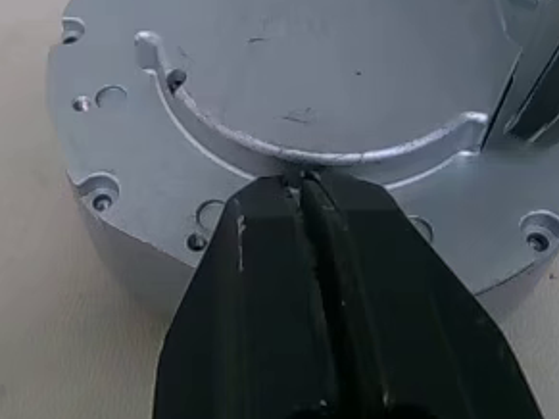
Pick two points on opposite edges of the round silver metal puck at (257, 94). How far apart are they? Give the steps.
Actual span ~ 6.9 cm
Endpoints: (48, 106), (507, 80)
Span in pixels = sqrt((507 - 48)**2 + (106 - 80)**2) = 460 px
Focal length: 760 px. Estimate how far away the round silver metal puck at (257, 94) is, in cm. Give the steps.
Depth = focal length * actual span / span in pixels = 760 * 6.9 / 460 = 11.4 cm
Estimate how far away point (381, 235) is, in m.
0.078
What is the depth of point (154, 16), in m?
0.124
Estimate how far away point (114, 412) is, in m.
0.112
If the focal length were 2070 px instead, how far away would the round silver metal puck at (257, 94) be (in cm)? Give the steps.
Depth = focal length * actual span / span in pixels = 2070 * 6.9 / 460 = 31.1 cm
